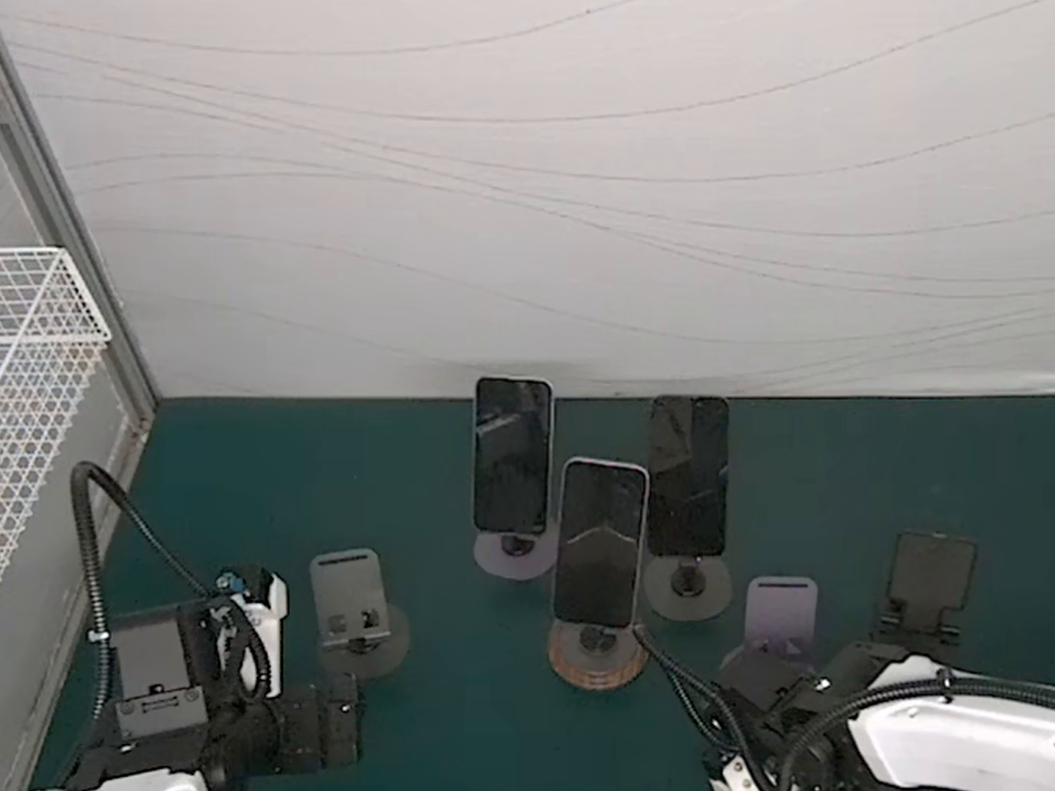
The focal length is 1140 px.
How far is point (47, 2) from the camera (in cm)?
93.4
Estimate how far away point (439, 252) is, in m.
1.116
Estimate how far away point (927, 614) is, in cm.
100.3
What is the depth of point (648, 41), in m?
0.953
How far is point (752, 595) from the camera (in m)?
0.956
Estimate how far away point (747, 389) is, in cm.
127.0
